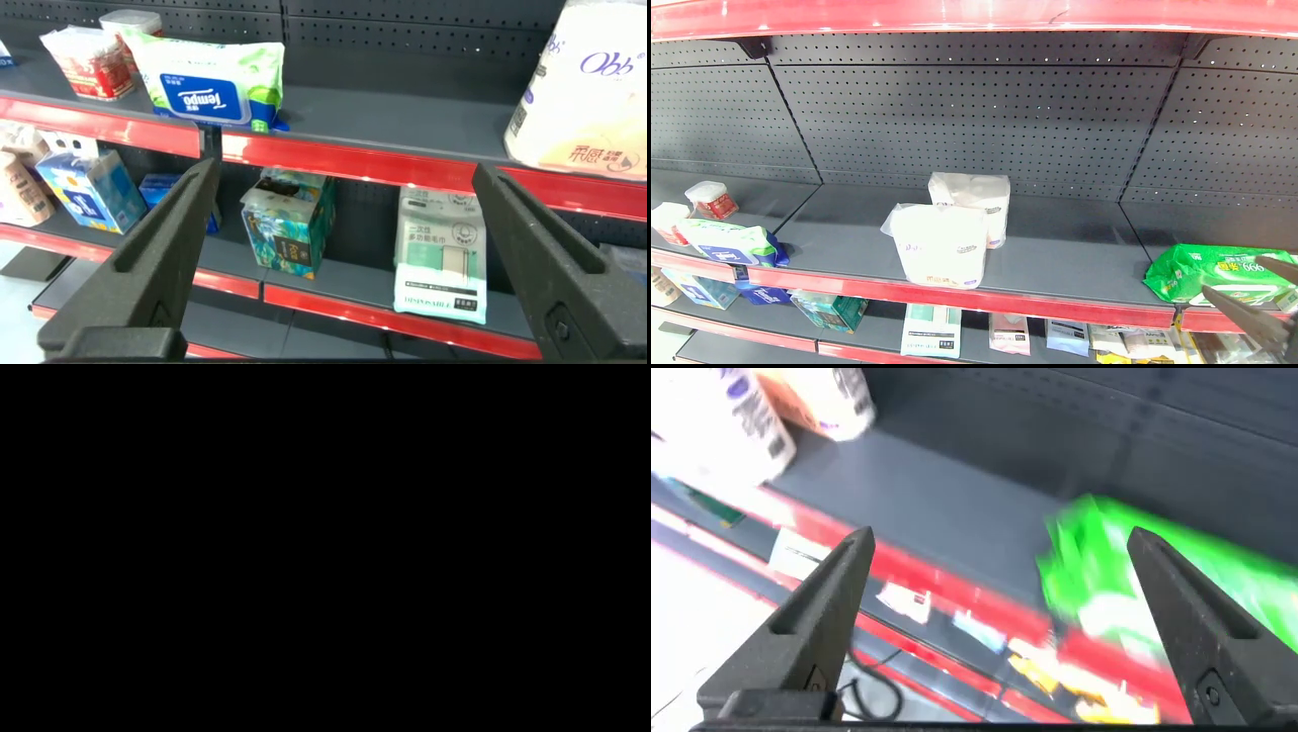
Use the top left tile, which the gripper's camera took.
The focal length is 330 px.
How much is the distance from the surface at 104,299 to the teal box at 288,228? Tell me briefly.
=> Around 0.496 metres.
I need to know: is the white pouch at 439,252 nearer the camera than the surface at 433,95 is?
=> No.
Distance of the white pouch at 439,252 relative to the surface at 433,95? Tell me briefly.
=> Roughly 0.302 metres.
Less than 0.26 metres from the camera: is that where the teal box at 288,228 is?
=> No.
